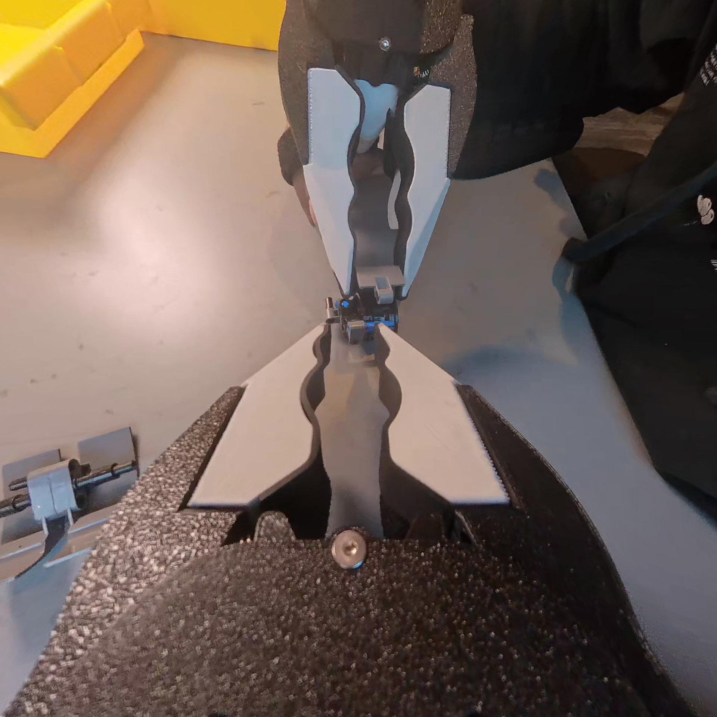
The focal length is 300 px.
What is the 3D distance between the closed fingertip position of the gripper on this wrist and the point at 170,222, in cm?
17.5

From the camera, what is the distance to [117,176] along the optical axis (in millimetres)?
234

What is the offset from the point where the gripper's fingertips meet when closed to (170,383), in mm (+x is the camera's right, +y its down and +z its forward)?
(-106, 28, 18)

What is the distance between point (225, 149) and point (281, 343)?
0.641 ft

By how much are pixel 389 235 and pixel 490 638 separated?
0.230 m

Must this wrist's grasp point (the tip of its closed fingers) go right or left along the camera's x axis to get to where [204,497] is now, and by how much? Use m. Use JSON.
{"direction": "left", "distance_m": 0.033}

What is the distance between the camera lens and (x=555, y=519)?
61 millimetres

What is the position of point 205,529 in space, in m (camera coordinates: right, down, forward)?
(-0.030, 0.033, 0.058)

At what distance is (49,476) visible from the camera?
133 millimetres

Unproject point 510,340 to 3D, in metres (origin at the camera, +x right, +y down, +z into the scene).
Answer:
(0.100, -0.012, 0.199)

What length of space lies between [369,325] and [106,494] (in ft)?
0.497

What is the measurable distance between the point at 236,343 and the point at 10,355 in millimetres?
123

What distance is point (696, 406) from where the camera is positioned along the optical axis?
0.150 m

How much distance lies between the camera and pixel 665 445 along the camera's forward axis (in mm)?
160

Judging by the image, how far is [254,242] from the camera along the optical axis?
0.713 ft

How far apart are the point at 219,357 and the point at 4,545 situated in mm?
117

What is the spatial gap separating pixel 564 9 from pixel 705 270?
0.723 feet

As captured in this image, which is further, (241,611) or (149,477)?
(149,477)

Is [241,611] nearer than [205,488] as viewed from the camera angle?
Yes

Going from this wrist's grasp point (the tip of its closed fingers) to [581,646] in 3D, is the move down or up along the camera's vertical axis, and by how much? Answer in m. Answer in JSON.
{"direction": "down", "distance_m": 0.054}

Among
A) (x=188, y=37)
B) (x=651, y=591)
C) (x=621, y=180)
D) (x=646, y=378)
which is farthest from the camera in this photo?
(x=188, y=37)

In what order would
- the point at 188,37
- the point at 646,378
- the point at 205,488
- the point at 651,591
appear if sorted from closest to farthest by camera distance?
the point at 205,488 → the point at 651,591 → the point at 646,378 → the point at 188,37

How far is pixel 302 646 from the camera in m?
0.041

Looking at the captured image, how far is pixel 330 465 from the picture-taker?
0.519 ft

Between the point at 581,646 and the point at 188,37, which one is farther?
the point at 188,37

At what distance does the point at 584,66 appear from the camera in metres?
0.244

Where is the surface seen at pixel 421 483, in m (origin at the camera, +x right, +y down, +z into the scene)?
(0.014, 0.028, 0.067)
